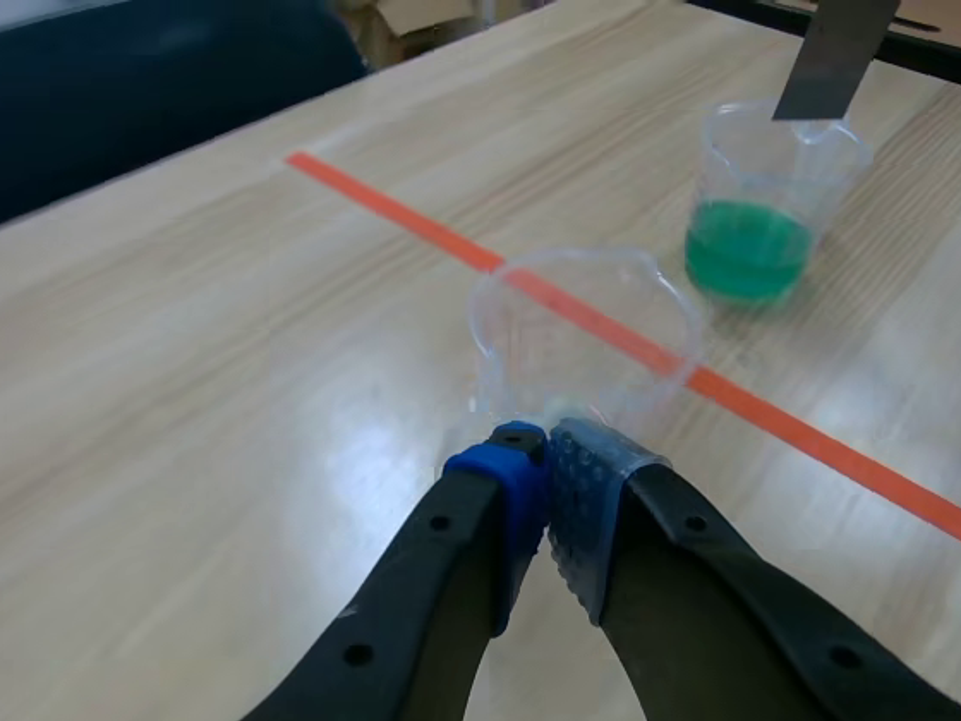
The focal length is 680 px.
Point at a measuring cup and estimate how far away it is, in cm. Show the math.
Position in the image: (788, 162)
Edges: (762, 300), (791, 122)
Apparent size = √((791 - 762)² + (300 - 122)²) = 180 px
Actual size ≈ 10.7 cm
Depth = focal length × actual size / apparent size = 680 × 10.7 / 180 = 40.4 cm
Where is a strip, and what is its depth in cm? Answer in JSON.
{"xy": [750, 407], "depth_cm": 36.4}
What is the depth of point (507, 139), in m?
0.54
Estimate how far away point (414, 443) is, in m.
0.34
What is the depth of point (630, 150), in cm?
53.9
